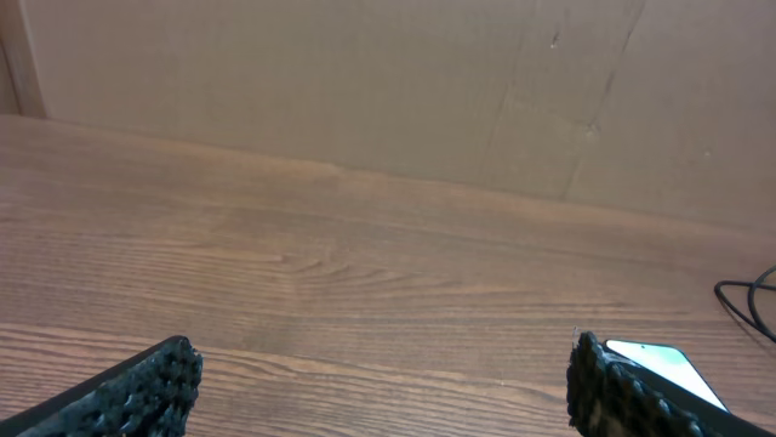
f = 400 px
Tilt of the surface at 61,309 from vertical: 90°
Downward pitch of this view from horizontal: 30°
